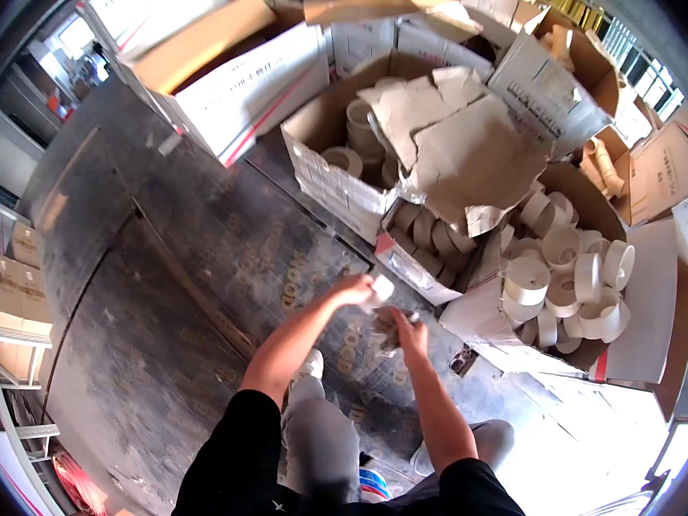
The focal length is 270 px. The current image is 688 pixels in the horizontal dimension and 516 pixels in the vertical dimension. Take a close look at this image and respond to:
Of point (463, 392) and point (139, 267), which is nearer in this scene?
point (463, 392)

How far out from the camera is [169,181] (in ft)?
3.263

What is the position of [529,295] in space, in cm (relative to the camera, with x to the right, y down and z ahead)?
(39.1, 8.1, 45.5)

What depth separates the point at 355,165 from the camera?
83.9cm

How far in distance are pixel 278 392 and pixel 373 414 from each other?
52.4 centimetres

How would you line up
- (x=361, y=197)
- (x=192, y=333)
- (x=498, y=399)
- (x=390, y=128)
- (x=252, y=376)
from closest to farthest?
(x=252, y=376) → (x=390, y=128) → (x=361, y=197) → (x=498, y=399) → (x=192, y=333)

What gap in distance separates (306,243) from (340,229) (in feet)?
0.432

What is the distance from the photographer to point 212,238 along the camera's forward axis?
3.021 ft

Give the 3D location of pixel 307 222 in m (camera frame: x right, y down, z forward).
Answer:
(-0.129, -0.124, 0.930)

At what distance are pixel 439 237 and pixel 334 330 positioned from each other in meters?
0.434

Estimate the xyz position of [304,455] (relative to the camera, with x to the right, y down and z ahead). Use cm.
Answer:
(-6.0, 31.2, 32.9)

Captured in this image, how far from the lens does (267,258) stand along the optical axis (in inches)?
35.37

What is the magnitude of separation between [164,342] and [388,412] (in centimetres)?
86.0

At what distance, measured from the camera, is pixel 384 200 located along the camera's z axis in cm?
57.7

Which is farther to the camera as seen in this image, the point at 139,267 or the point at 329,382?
the point at 139,267

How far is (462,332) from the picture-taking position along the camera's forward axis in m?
0.711

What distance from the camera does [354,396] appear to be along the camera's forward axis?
0.770 m

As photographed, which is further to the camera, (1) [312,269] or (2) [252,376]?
(1) [312,269]

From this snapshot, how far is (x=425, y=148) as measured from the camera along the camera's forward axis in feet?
1.811

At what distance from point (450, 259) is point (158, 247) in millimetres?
1119

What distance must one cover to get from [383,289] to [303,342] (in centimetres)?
29.5

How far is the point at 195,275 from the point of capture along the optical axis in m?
0.898

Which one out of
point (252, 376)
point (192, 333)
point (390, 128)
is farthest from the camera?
point (192, 333)
